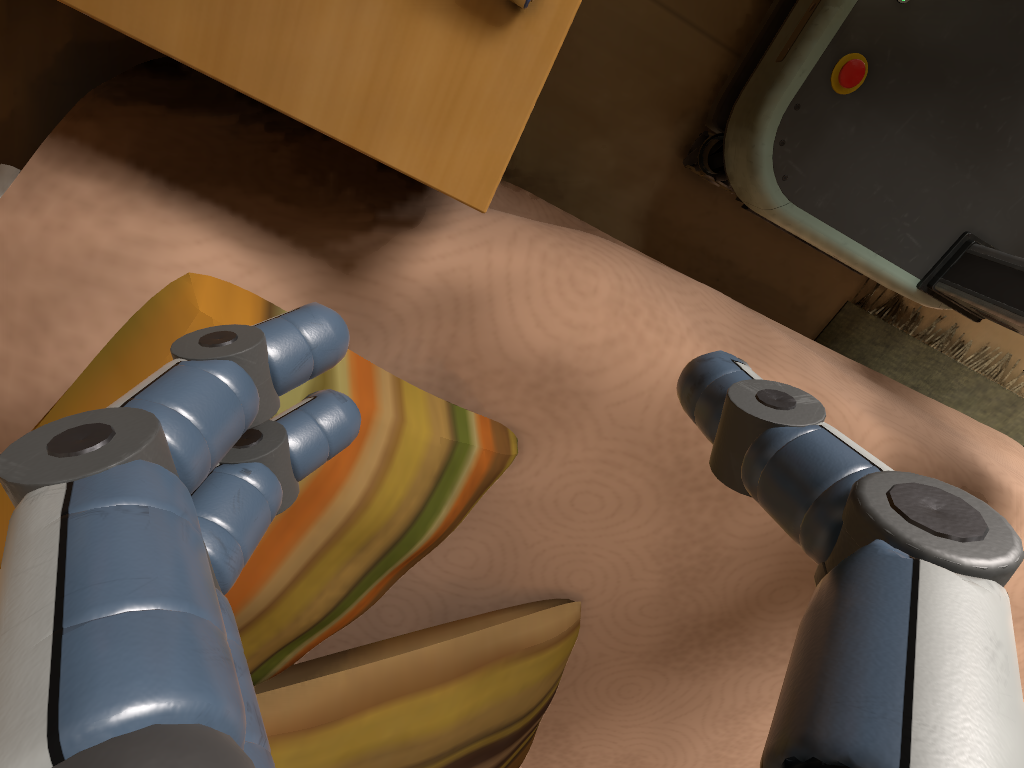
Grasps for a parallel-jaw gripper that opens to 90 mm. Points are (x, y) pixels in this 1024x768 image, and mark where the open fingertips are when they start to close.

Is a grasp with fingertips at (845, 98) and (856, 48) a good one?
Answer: Yes

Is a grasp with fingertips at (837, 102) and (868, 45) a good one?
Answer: Yes

